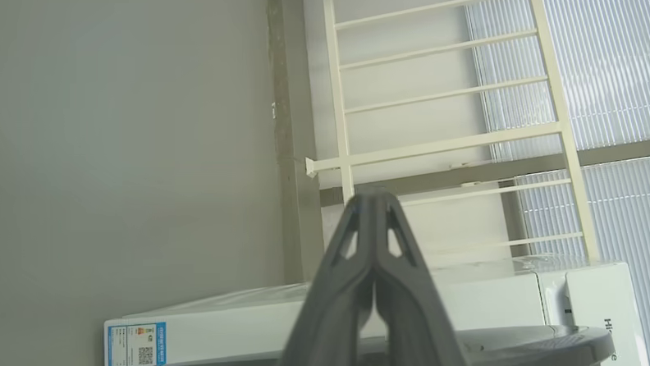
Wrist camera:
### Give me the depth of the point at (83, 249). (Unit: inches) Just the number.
26.8

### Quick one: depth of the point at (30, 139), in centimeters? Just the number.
61.2

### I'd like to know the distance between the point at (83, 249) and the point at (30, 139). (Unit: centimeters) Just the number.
18.3

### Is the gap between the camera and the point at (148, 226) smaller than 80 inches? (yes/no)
yes

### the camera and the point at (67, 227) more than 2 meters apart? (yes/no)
no

